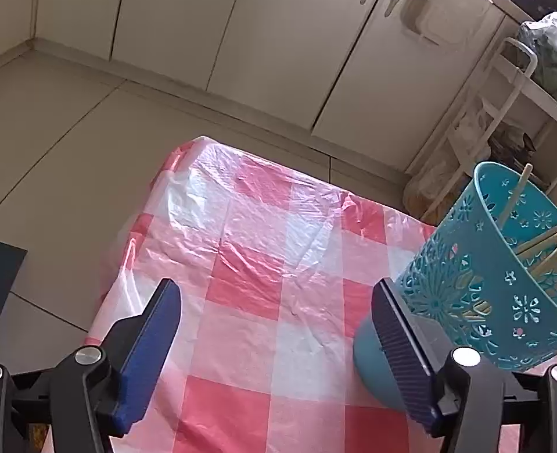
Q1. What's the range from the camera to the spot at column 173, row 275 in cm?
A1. 24.4

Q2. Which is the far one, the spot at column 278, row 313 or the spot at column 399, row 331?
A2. spot at column 278, row 313

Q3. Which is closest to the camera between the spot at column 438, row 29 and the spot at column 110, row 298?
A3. spot at column 110, row 298

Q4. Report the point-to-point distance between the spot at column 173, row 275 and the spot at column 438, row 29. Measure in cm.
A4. 87.4

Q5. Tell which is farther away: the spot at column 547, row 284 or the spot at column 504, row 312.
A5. spot at column 547, row 284

